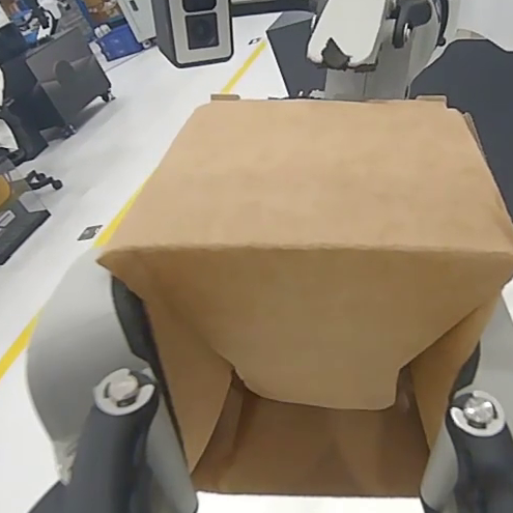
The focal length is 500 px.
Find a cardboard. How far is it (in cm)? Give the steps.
Location: (319, 261)
Edge pixels: (138, 294), (496, 300)
Span in the image = √((496 - 138)² + (300 - 294)²) = 358 px
Physical span ≈ 7.5 cm
Depth = focal length × physical span / span in the image = 500 × 7.5 / 358 = 10.5 cm
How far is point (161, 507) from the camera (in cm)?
8.6
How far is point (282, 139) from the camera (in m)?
0.12
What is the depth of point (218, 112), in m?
0.13
